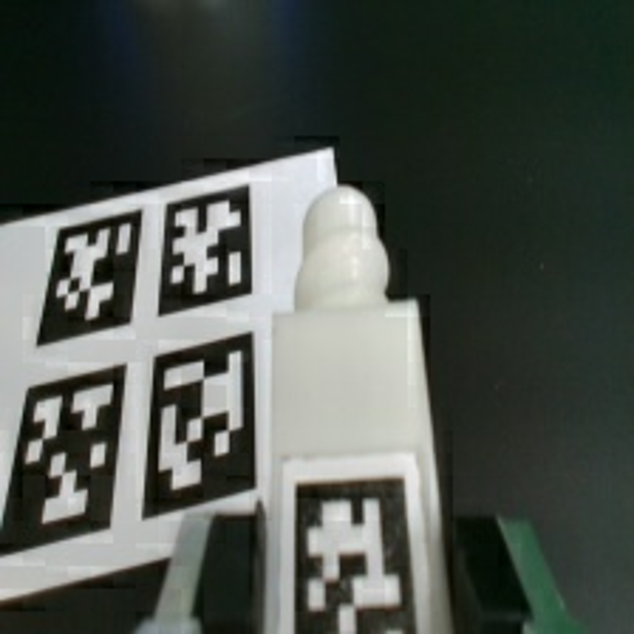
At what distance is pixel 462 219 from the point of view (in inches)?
9.22

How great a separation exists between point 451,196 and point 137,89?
20.6 cm

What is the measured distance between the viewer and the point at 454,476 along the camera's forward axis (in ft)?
0.598

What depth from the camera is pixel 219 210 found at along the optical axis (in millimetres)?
248

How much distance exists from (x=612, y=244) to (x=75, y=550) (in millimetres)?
257

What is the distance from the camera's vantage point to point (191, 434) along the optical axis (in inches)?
7.75

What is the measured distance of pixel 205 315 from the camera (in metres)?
0.221

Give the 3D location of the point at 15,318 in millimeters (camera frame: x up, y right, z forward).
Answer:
(-2, -156, 229)

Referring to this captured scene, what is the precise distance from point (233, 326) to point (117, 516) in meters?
0.068

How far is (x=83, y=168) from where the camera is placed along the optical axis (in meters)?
0.270

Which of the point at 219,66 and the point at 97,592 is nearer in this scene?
the point at 97,592

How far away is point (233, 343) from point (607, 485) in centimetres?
16.2

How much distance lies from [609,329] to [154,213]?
23.2 cm

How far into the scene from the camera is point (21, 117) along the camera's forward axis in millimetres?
294

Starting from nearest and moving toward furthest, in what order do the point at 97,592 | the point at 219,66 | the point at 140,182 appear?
1. the point at 97,592
2. the point at 140,182
3. the point at 219,66

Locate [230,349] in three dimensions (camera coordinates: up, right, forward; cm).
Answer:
(-1.0, -4.3, 21.3)

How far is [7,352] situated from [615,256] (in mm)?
300

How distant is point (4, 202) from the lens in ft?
0.868

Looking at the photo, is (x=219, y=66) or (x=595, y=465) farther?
(x=219, y=66)

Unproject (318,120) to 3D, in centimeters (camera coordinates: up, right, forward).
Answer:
(6.6, -0.2, 27.3)

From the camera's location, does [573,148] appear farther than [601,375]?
Yes

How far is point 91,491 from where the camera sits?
0.190 m

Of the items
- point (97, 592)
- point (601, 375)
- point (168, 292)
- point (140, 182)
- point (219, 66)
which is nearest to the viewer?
point (97, 592)
